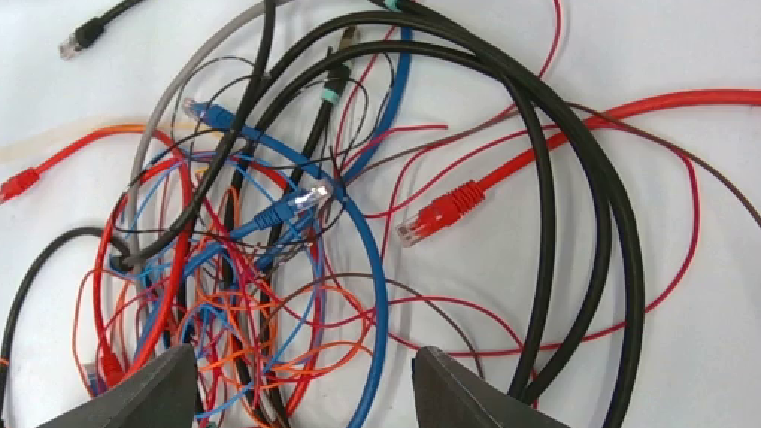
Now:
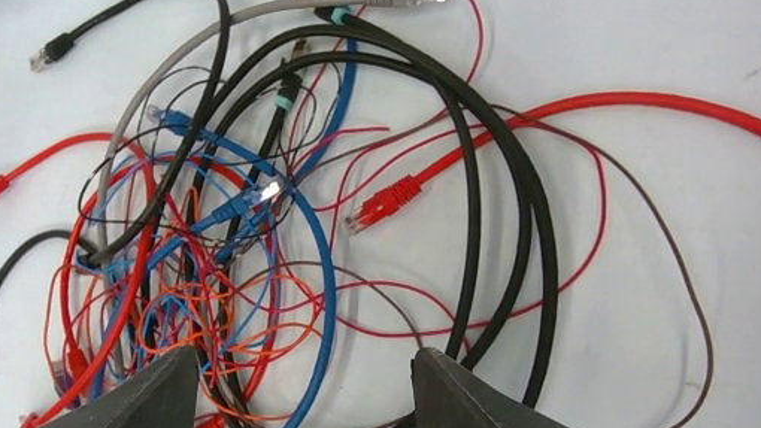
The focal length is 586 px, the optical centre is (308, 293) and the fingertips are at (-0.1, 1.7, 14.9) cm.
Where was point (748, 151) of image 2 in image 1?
out of view
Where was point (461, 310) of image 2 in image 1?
[532, 333]
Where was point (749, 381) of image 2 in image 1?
out of view
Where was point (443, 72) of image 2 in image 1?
[512, 65]
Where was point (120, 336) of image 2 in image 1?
[156, 343]
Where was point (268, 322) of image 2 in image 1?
[312, 335]
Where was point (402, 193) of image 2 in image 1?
[463, 200]
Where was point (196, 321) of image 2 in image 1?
[235, 335]
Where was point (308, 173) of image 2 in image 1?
[357, 175]
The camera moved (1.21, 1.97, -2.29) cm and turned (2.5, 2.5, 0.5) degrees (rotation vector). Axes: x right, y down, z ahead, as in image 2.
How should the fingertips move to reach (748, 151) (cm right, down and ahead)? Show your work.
In image 1: out of view, so can't triangulate
Depth by eye ≈ 24.2 cm
Right of the camera ≈ 18.5 cm
Down from the camera ≈ -6.0 cm
From the fingertips = (right, down, depth) − fingertips = (18.5, -6.0, 24.2) − (-0.1, 1.7, 14.9) = (18.6, -7.7, 9.3) cm
Would the fingertips close on that exact spot? no
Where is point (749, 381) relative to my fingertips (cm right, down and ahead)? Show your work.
In image 1: out of view, so can't triangulate
Depth by eye ≈ 23.3 cm
Right of the camera ≈ 17.9 cm
Down from the camera ≈ 3.5 cm
From the fingertips = (right, down, depth) − fingertips = (17.9, 3.5, 23.3) − (-0.1, 1.7, 14.9) = (18.0, 1.8, 8.4) cm
Would the fingertips close on that exact spot? no
